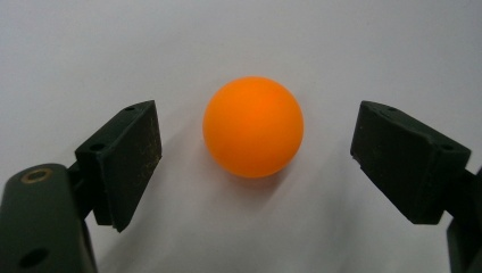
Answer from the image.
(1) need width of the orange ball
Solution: 37 mm.
